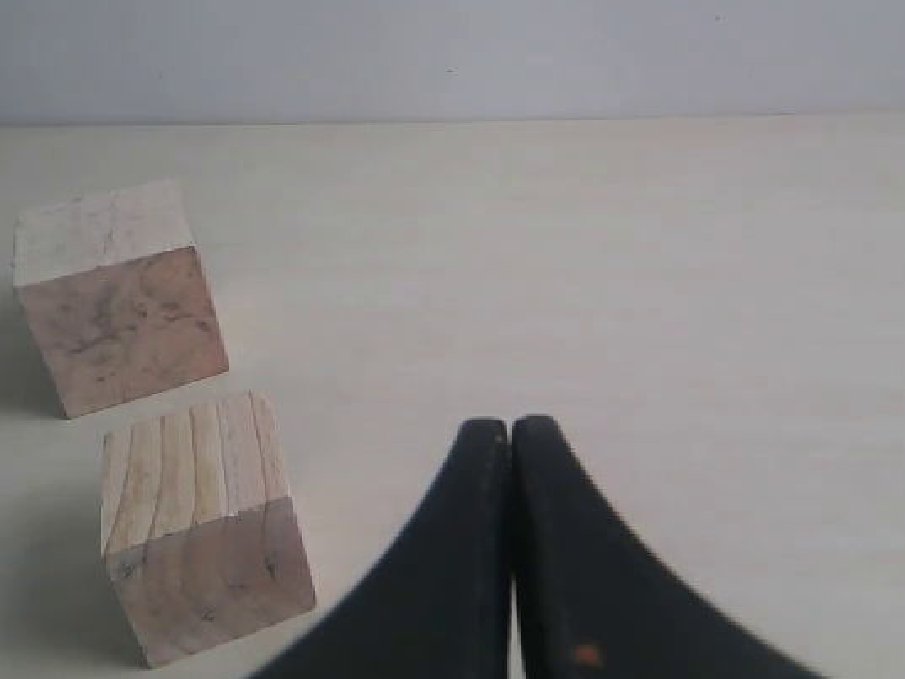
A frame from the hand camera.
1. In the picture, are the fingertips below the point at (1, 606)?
No
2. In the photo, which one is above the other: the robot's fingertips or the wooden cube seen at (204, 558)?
The robot's fingertips
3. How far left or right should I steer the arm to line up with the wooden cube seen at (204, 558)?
Left 97 millimetres
